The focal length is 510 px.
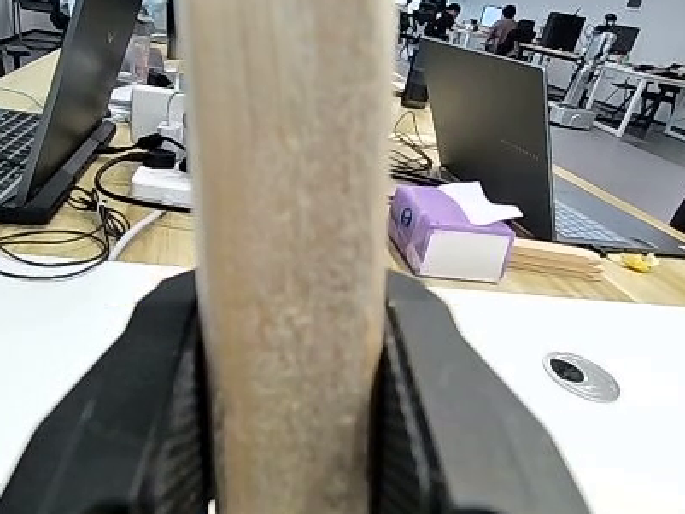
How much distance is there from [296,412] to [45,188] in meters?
0.574

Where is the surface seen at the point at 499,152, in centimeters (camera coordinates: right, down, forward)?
(21.7, -14.5, 74.7)

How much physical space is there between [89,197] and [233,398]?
0.601 m

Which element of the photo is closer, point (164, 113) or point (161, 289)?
point (161, 289)

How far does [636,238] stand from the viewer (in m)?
0.870

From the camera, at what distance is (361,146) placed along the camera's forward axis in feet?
0.207

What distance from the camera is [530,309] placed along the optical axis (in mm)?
566

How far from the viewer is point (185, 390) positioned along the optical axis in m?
0.062

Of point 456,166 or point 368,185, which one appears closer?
point 368,185

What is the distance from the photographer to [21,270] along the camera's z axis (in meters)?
0.430

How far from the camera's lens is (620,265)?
747 mm

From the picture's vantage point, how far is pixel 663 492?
370mm

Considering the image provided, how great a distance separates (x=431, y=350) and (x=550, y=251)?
63.0cm

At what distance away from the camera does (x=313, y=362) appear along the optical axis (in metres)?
0.065

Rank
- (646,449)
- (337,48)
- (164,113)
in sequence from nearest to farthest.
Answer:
(337,48), (646,449), (164,113)

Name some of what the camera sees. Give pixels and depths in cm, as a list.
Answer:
- pale upright wooden leg (269, 96): 6.0 cm

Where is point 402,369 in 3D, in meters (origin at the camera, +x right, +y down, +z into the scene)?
(0.007, 0.014, 0.066)
